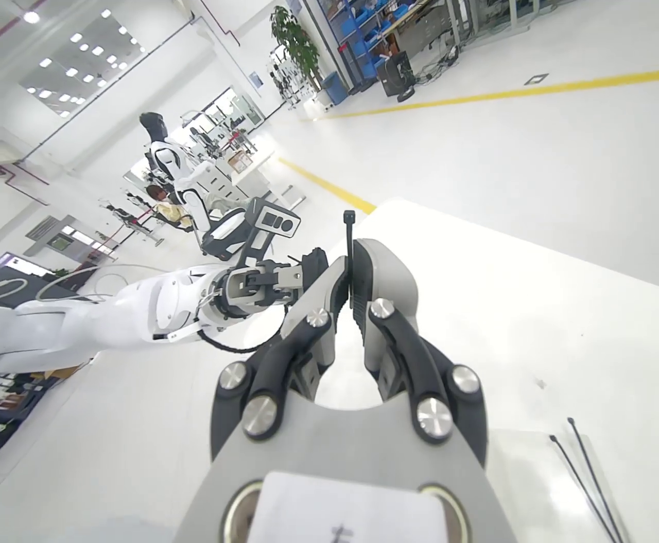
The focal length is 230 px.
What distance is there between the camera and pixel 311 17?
13.382ft

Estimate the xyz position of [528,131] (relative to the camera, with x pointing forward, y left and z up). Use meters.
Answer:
(1.520, -1.186, 0.812)

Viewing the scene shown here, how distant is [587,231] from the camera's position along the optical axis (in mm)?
976

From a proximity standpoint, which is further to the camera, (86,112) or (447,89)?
(86,112)

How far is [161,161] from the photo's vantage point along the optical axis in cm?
225.0

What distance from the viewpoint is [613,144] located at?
114.6cm

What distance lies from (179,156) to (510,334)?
9.899ft

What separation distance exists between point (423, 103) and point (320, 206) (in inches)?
69.12

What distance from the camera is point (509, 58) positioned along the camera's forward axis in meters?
2.250

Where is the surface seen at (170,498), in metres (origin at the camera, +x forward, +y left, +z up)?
(1.246, 0.978, -1.334)

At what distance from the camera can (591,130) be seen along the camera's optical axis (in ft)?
4.157

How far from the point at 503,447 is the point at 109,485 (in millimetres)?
2536

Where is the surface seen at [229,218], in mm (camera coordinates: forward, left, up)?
(2876, 1508, 443)

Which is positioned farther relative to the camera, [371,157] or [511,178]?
[371,157]

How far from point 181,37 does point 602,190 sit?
7.701 m

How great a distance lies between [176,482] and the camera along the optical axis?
1.287 m

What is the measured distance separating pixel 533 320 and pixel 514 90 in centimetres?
239.0

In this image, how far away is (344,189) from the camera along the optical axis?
2.380 meters

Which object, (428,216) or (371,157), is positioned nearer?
(428,216)

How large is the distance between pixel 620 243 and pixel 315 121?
5.564m

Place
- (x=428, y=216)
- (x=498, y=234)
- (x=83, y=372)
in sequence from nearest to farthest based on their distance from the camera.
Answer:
(x=498, y=234), (x=428, y=216), (x=83, y=372)

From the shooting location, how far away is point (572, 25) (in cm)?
201.8

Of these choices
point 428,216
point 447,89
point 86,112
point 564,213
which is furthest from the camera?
point 86,112
